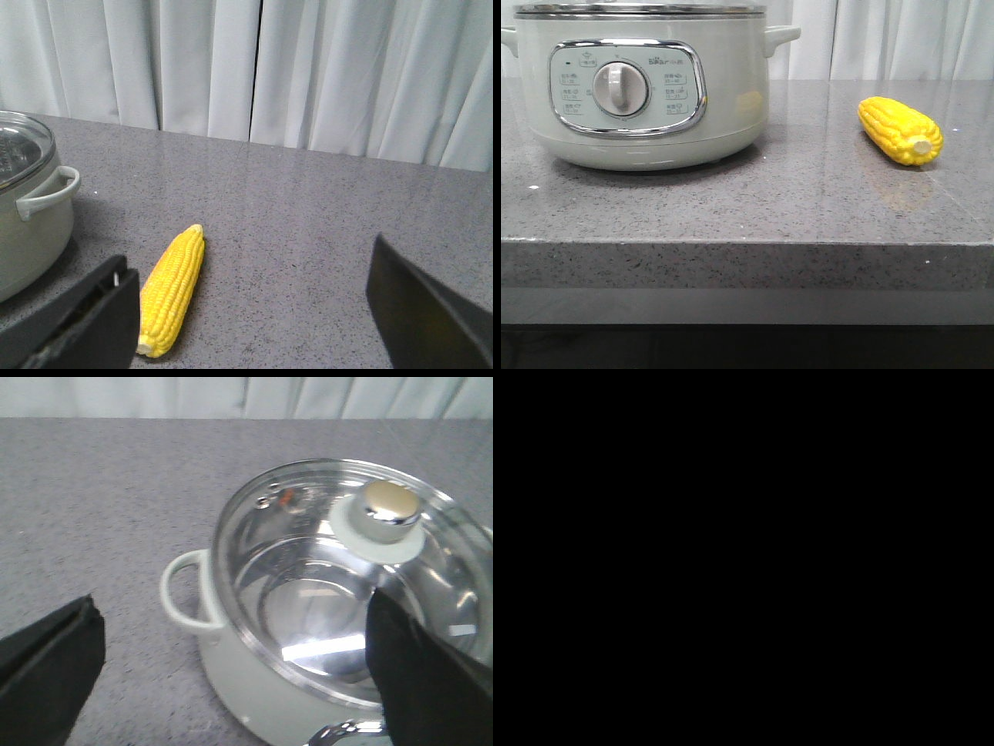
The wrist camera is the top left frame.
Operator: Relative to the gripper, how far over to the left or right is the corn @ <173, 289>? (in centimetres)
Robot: left: 7.4
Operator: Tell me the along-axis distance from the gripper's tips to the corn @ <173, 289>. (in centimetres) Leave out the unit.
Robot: 21.4
